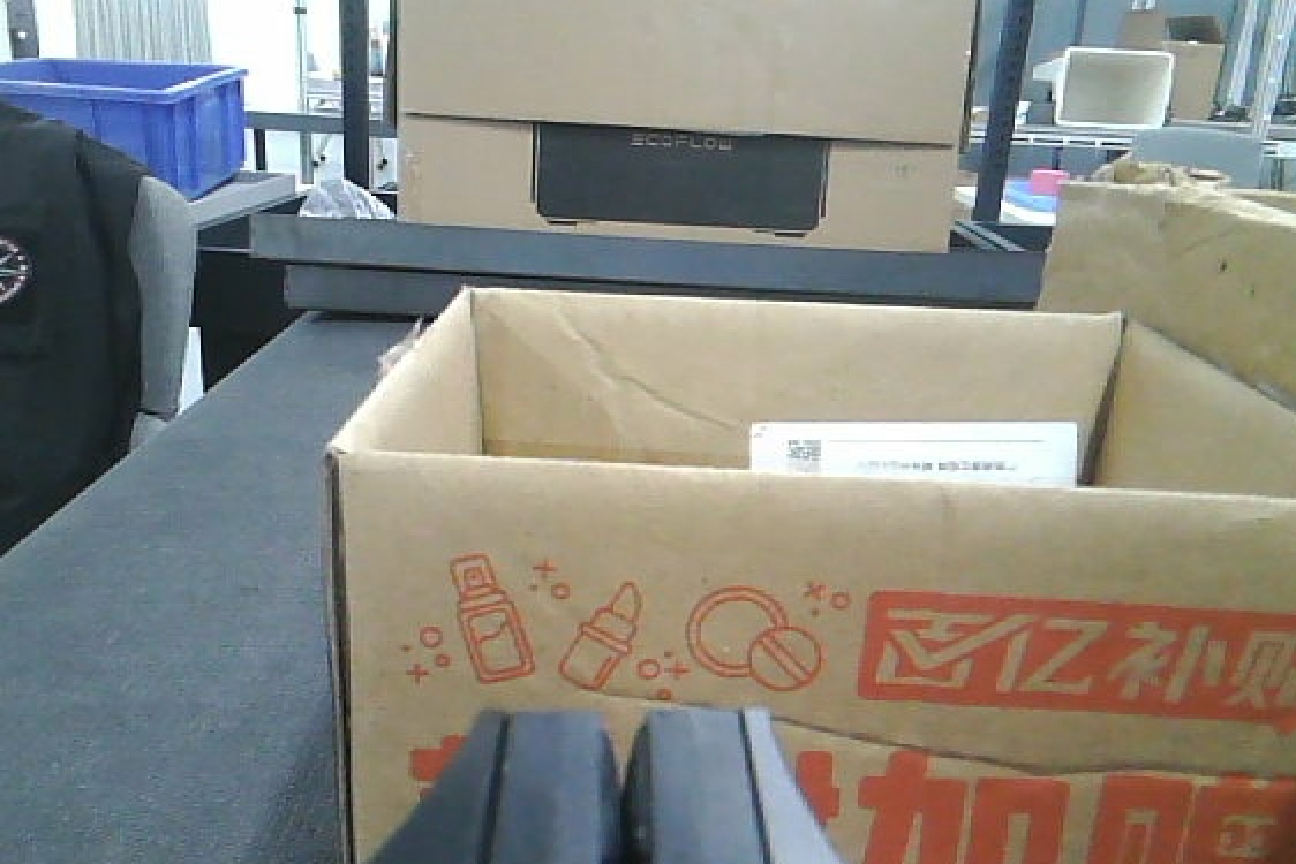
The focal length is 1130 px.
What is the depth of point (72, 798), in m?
0.368
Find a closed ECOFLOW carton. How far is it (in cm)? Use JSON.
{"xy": [686, 97], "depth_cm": 94.1}
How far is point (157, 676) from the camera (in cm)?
44.0
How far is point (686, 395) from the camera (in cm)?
35.7
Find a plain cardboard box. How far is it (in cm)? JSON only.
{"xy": [1204, 279], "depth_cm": 32.2}
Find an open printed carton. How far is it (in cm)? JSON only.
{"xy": [845, 717], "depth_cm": 21.2}
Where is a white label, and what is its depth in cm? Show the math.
Location: (918, 450)
Opposite edges: (750, 455), (1080, 455)
Size in the image = 1080 - 750 = 330 px
Real size ~ 10.3 cm
Distance = focal length * real size / size in the image = 1130 * 10.3 / 330 = 35.3 cm
